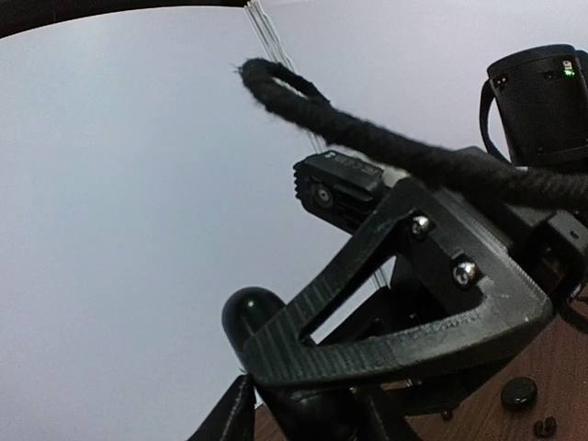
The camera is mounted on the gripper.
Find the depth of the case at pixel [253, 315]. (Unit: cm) 10.1
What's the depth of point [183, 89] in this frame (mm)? 618
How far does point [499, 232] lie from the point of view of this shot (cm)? 8.8
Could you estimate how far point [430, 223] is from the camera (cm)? 9.0
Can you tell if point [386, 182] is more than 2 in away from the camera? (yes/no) Yes
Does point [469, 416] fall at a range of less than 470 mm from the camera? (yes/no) Yes
